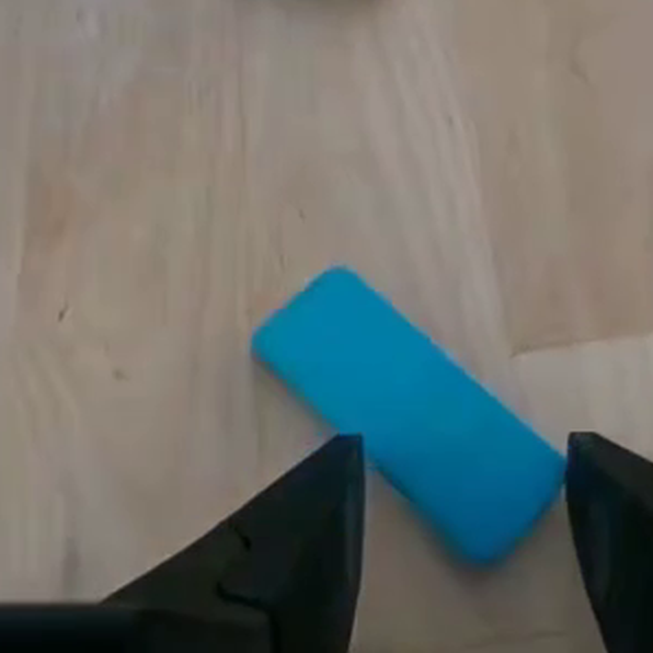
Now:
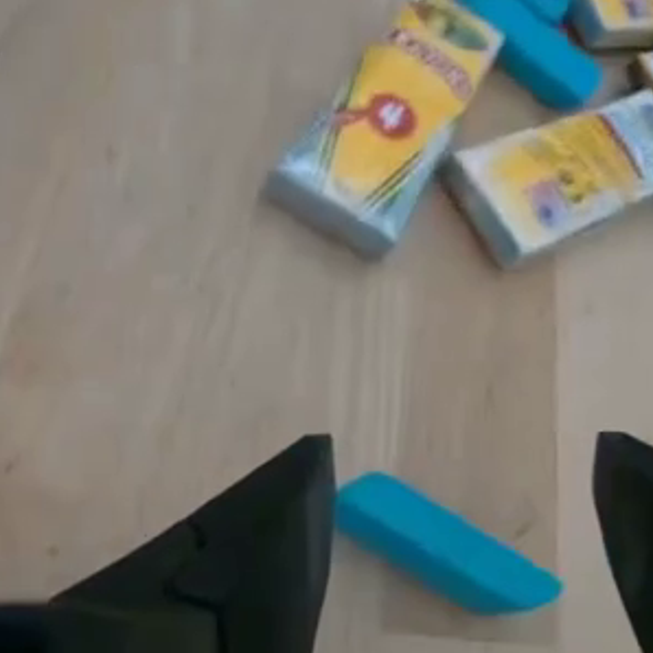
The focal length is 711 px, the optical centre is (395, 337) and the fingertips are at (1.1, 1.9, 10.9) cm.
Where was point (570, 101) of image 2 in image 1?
out of view
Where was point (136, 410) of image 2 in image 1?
[167, 226]
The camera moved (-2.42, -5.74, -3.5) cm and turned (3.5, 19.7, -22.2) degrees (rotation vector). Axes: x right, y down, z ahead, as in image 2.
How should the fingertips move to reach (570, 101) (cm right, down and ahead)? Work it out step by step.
Same point in image 1: out of view, so can't triangulate
Estimated depth ≈ 25.5 cm
Right of the camera = (x - centre x) × depth / focal length = (570 - 395) × 25.5 / 711 = 6.3 cm
Down from the camera = (y - centre y) × depth / focal length = (101 - 337) × 25.5 / 711 = -8.5 cm
From the fingertips = (right, down, depth) - fingertips = (6.3, -8.5, 25.5) - (1.1, 1.9, 10.9) = (5.2, -10.4, 14.6) cm
Is that point where the fingertips would close? no
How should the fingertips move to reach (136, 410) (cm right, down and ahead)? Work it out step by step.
Same point in image 1: (167, 226)
Lens distortion: small
Without the rotation = (167, 226) rotated by (-3.5, -19.7, 22.2) degrees = (-71, 111)
Parallax in y = 111 - 410 = -299 px
Pixels from centre = 111 - 337 = -226 px
Depth = (focal length × move down - pixels from centre × move ahead) / parallax = (711 × (-5.74) - (-226) × (-3.5)) / (-299) = (-4081.14 - 791) / (-299) = -4872.14 / (-299) = 16.3 cm
Right of the camera = (x - centre x) × depth / focal length = (136 - 395) × 16.3 / 711 = -5.9 cm
Down from the camera = (y - centre y) × depth / focal length = (410 - 337) × 16.3 / 711 = 1.7 cm
From the fingertips = (right, down, depth) - fingertips = (-5.9, 1.7, 16.3) - (1.1, 1.9, 10.9) = (-7.0, -0.2, 5.4) cm
Is that point where the fingertips would close? no
